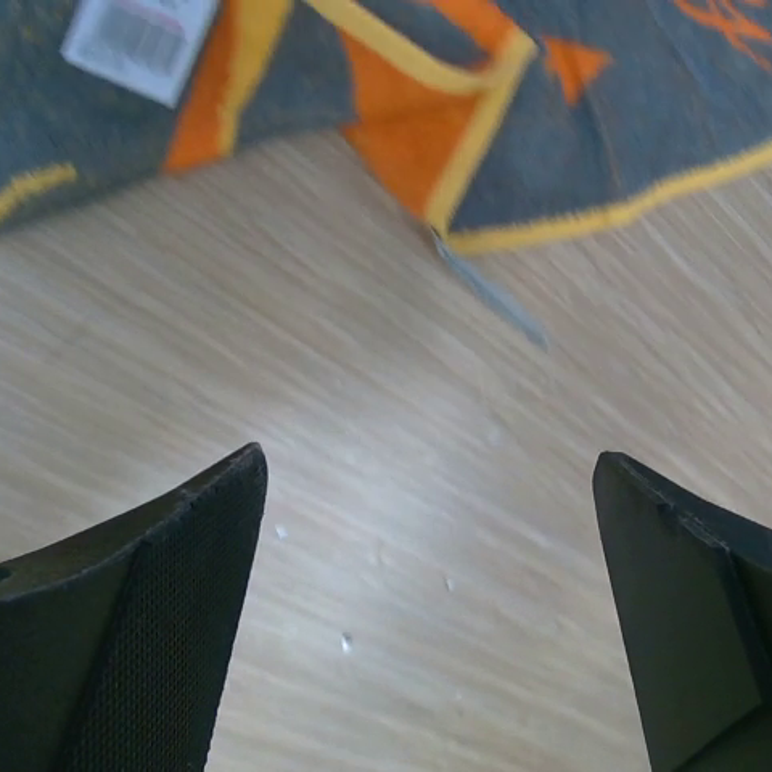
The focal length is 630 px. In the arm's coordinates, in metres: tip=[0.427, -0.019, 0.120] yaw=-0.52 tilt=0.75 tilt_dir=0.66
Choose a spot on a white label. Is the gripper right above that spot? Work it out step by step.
White label: at (143, 36)
Spot straight below the gripper: (347, 385)
Offset right in the image ~ -0.062 m
Offset up in the image ~ 0.110 m
Image right, in the arm's axes = (cos(yaw), sin(yaw)) = (cos(-0.52), sin(-0.52)) = (0.868, -0.497)
Image up, in the arm's axes = (-sin(yaw), cos(yaw)) = (0.497, 0.868)
Move = offset right * image right + offset up * image up = -0.062 * (0.868, -0.497) + 0.110 * (0.497, 0.868) = (0.001, 0.126) m
New position = tip + move = (0.427, -0.019) + (0.001, 0.126) = (0.428, 0.107) m
Length of the move = sqrt(0.001**2 + 0.126**2) = 0.126 m
Lined up (within 0.02 m)? 0.126 >= 0.02, so no
